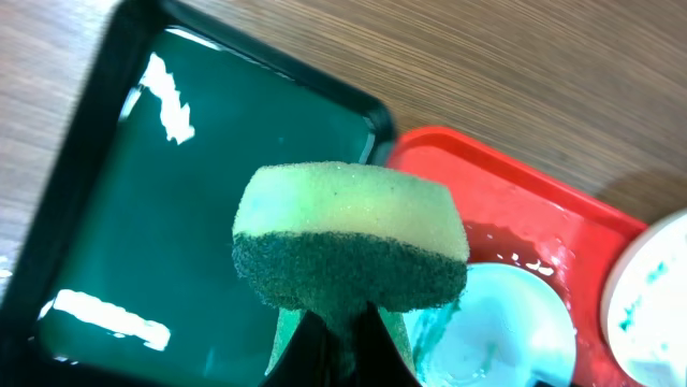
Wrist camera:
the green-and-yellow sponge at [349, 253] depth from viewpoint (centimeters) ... 8.0
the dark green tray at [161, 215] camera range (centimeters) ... 25.2
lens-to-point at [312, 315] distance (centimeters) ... 8.1
